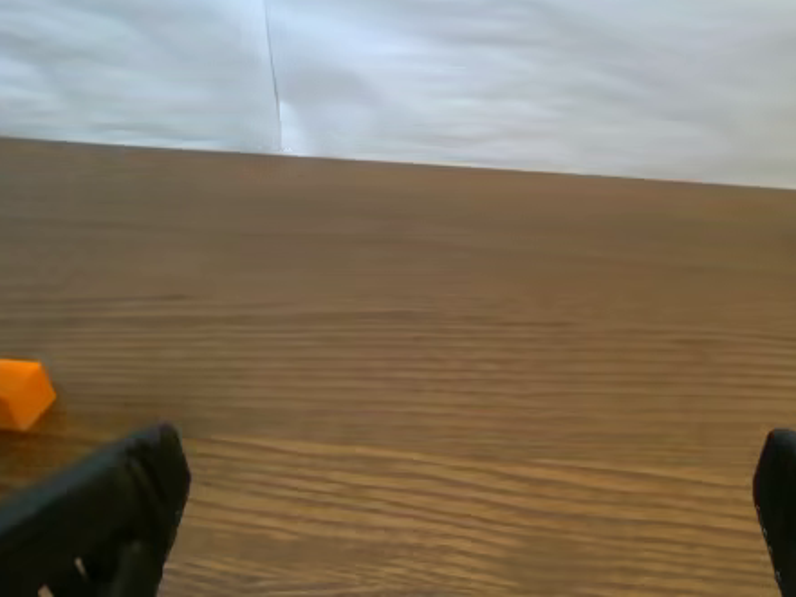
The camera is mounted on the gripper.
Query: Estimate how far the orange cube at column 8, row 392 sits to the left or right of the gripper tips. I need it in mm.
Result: 243 mm to the left
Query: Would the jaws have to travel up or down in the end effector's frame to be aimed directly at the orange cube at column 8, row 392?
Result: down
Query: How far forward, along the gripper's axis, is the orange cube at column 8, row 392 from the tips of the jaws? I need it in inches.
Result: 6.4 in
